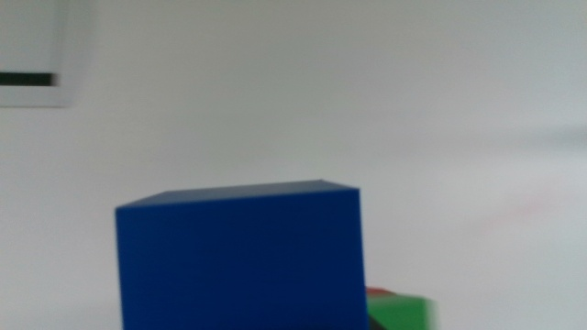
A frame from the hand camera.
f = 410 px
### Between the surface at [516, 163] and the blue cube located at [240, 258], what's the distance? No need to be exact. Reply in plain English.
It comes to 13 in.

### Who's closer to the camera, the blue cube located at [240, 258] or the surface at [23, 304]? Reply in plain English.
Should be the blue cube located at [240, 258].

### Quick one: depth of the surface at [106, 190]? No need to be exact. Reply in plain English.
Approximately 12 in.

### I need to know: is the surface at [491, 113] over 30 in from the camera?
Nope.

### What distance is there between the surface at [141, 302] and the surface at [23, 304]? No need to be exact. Reply in plain English.
approx 10 in

### Compute the depth of the surface at [304, 233] in camera coordinates. No need to be exact. Reply in plain English.
4 in from the camera.

